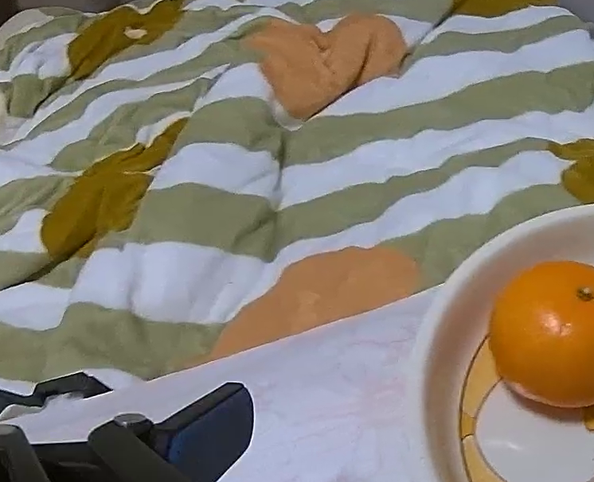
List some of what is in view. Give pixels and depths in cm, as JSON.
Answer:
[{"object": "quilt", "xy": [193, 146], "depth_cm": 63.6}]

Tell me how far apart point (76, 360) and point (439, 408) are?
0.353m

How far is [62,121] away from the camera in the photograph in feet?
2.677

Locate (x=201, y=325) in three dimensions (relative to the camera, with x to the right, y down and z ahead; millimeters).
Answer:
(-85, 73, 517)

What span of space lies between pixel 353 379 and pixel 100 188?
0.481m

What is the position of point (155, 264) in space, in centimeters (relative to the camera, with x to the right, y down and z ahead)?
(-12.7, 2.0, 52.3)

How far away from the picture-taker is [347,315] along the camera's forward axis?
44.5 centimetres

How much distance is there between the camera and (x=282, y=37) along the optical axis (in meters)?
0.783

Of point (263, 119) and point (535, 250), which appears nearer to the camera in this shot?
point (535, 250)

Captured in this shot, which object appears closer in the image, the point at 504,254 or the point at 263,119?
the point at 504,254

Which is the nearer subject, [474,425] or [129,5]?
[474,425]

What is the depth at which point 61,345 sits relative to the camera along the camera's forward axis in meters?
0.484

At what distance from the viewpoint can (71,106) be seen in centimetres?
83.2

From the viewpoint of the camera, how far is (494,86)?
2.265 ft

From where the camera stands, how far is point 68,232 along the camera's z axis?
2.049 feet

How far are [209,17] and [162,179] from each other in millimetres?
455

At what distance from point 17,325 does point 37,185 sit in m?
0.199

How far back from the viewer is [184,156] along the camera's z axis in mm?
626
